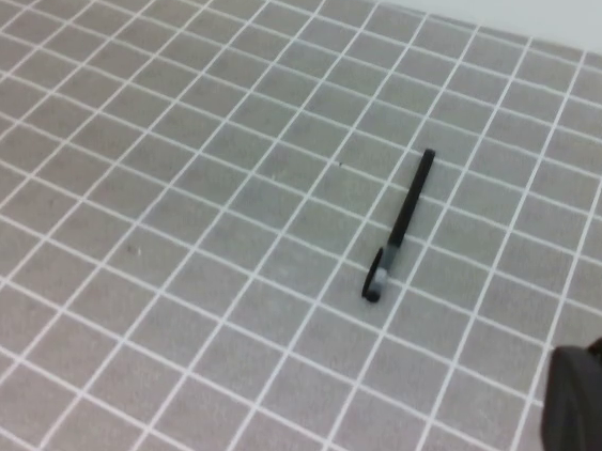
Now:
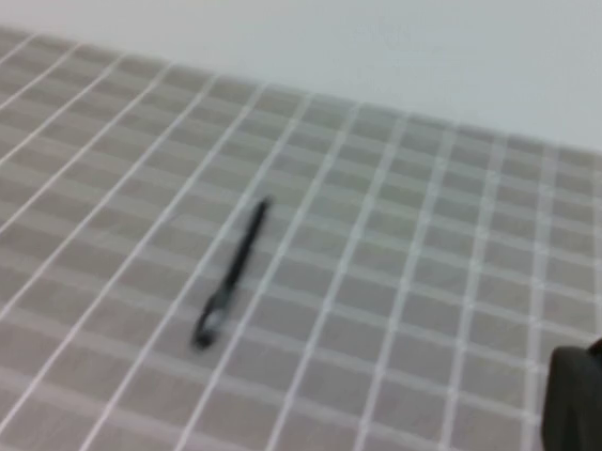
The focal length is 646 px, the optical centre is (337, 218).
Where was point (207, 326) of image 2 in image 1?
[376, 280]
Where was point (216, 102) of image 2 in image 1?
[379, 36]
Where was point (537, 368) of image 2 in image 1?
out of view
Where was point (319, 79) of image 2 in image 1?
[489, 14]
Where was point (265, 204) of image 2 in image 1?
[433, 152]
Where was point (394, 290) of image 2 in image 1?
[563, 257]
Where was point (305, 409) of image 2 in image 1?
[471, 375]
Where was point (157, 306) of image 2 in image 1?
[327, 255]
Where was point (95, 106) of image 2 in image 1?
[261, 38]
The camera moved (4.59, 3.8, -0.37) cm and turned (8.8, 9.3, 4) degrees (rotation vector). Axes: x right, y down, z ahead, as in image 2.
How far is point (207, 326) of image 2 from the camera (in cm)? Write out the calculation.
Match in image 1: (376, 280)
Lens distortion: small
With the camera's turn undone = (376, 280) rotated by (-8.8, -9.3, -4) degrees = (278, 384)
Disparity in x = 278 - 207 = 71 px
Pixels from centre = 278 - 337 = -59 px
Depth = (focal length * move right - pixels from centre * move ahead) / disparity = (646 * 4.59 - (-59) * (-0.37)) / 71 = (2965.14 - 21.83) / 71 = 2943.31 / 71 = 41.5 cm
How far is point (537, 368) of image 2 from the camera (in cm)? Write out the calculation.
Match in image 1: out of view, so can't triangulate
Depth: about 43.3 cm
